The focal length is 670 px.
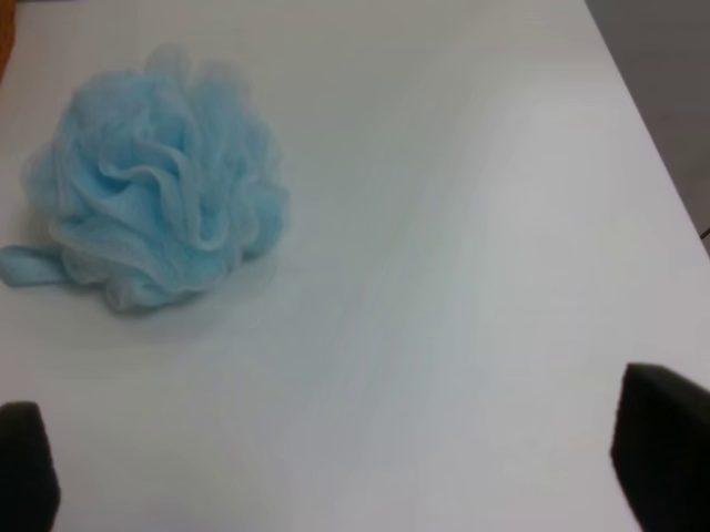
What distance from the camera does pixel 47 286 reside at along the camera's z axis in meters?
0.30

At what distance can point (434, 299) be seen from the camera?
0.32 metres

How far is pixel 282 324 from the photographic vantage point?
29.6 centimetres

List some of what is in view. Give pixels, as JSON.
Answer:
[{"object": "light-blue mesh bath pouf", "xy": [161, 204]}]

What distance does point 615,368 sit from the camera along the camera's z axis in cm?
30.1

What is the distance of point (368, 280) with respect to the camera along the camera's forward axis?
31.8 centimetres

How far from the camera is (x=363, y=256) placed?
1.074ft

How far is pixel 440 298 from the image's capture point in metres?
0.32

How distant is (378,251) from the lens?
33.0cm
